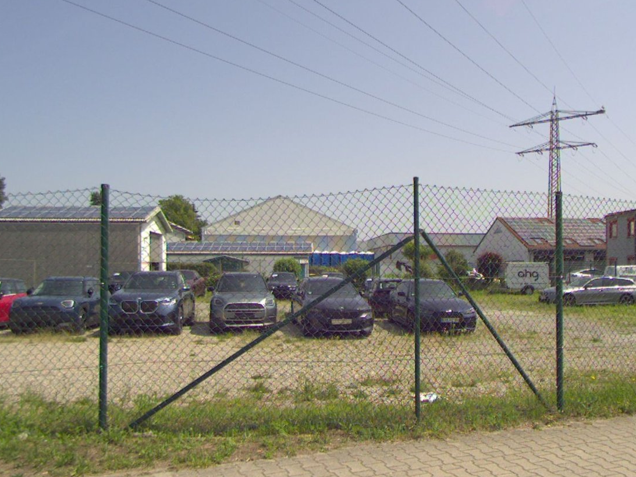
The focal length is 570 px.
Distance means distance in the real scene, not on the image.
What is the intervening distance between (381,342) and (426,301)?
2.84 meters

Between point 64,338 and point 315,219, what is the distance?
63.5 m

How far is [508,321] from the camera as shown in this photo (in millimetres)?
17775

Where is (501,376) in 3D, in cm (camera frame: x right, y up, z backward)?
(306, -220, -934)

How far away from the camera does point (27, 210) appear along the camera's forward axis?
124ft

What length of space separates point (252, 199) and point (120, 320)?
2438 inches

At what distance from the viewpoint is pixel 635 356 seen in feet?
37.5

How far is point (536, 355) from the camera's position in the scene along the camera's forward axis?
11.5 metres

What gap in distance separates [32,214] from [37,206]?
1559 millimetres

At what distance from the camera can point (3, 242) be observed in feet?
121

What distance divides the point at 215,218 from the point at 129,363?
6642 cm

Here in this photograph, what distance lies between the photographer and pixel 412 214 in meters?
4.91

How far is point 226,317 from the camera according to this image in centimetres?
1517

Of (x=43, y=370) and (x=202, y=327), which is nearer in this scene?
(x=43, y=370)

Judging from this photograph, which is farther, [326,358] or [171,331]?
[171,331]

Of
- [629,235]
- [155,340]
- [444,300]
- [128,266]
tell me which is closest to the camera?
[155,340]

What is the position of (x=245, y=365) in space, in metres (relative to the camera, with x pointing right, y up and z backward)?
(-1.30, -2.22, -10.32)

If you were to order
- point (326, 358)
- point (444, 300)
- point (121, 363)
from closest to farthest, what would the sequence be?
1. point (121, 363)
2. point (326, 358)
3. point (444, 300)

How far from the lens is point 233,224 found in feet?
248

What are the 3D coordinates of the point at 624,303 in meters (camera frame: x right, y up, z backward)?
(13.23, -2.70, -24.25)

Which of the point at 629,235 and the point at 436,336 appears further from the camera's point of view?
the point at 629,235

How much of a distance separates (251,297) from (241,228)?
61.0 m

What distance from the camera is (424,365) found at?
33.3ft
